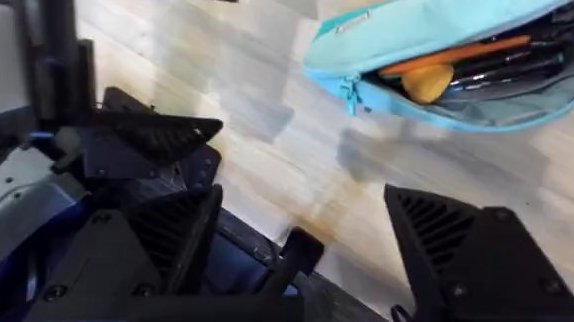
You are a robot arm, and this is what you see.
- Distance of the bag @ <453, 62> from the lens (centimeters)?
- 29.9 cm.
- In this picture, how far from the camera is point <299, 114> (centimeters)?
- 41.3 cm.
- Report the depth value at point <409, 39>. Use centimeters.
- 27.1 cm.
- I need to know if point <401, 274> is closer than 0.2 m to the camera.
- No.
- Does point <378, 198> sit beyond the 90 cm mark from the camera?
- No.
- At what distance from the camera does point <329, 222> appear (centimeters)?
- 43.1 cm.
